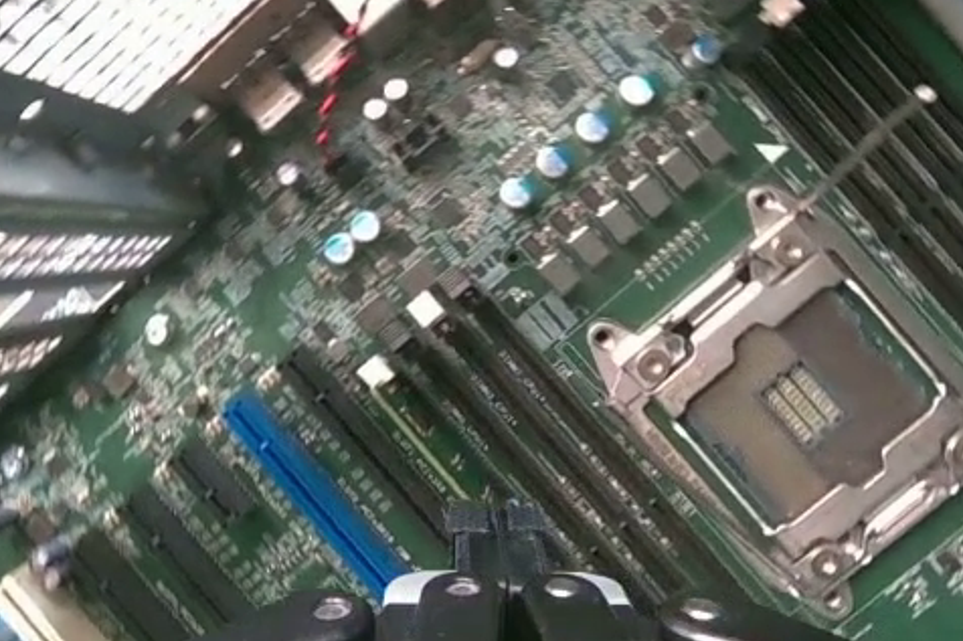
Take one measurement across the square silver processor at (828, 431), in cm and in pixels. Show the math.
Physical size ≈ 8.4 cm
Opposite edges: (698, 289), (914, 524)
Apparent size = sqrt((914 - 698)^2 + (524 - 289)^2) = 319 px
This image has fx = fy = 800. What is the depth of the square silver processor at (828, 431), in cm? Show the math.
Depth = focal length * physical size / apparent size = 800 * 8.4 / 319 = 21.1 cm
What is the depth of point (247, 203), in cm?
22.3
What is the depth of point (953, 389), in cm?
20.7
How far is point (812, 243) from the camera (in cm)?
20.6
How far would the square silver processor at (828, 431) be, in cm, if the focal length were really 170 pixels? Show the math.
Depth = focal length * physical size / apparent size = 170 * 8.4 / 319 = 4.5 cm
